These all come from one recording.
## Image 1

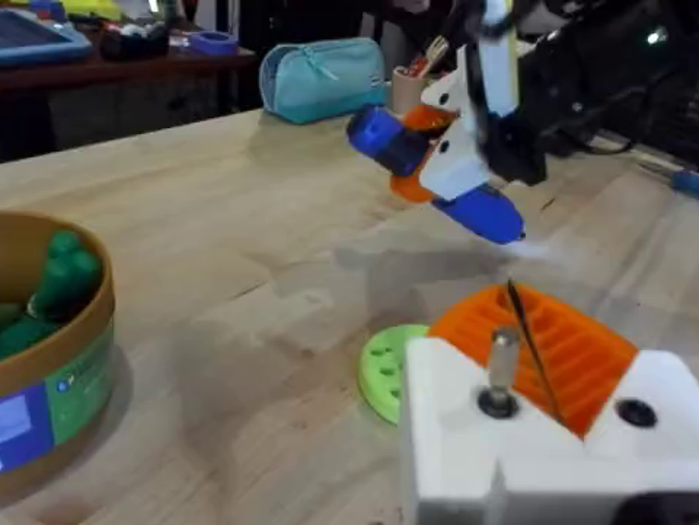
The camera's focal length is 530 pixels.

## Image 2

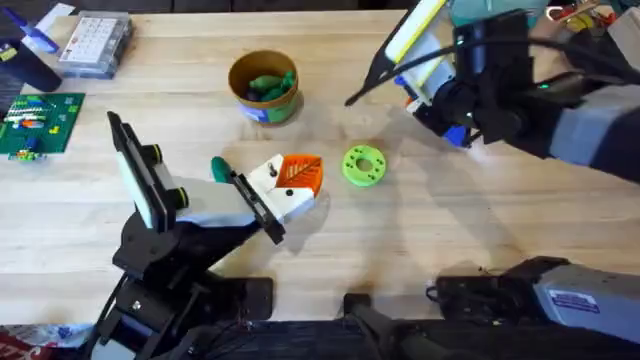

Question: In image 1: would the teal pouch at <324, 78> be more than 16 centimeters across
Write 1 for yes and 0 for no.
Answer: 0

